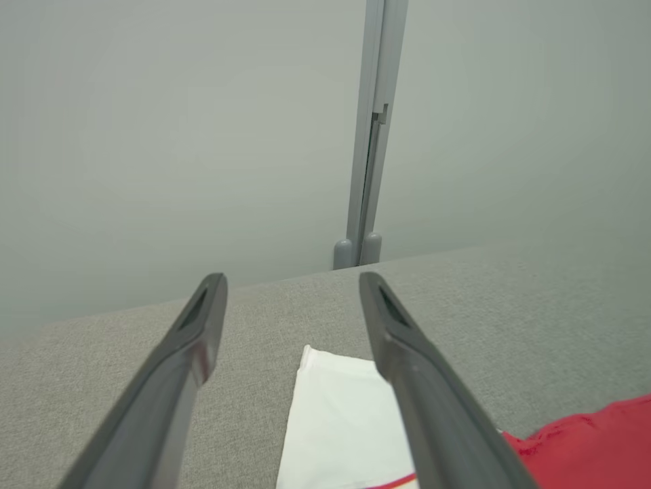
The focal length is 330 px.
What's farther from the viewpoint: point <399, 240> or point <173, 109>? point <399, 240>
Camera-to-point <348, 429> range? 0.226 m
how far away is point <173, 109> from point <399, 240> 0.526 m
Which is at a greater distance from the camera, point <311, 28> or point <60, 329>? point <311, 28>
